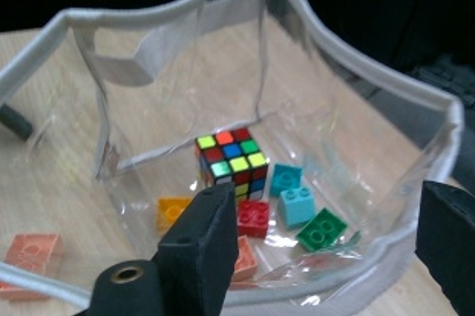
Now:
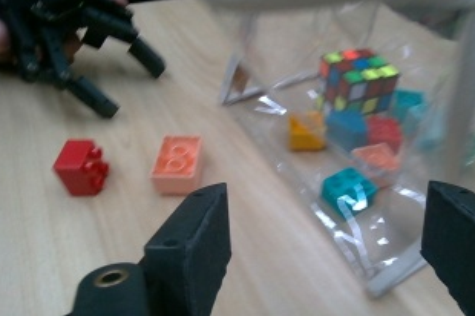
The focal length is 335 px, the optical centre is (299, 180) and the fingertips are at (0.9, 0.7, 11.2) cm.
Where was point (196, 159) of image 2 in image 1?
[50, 257]
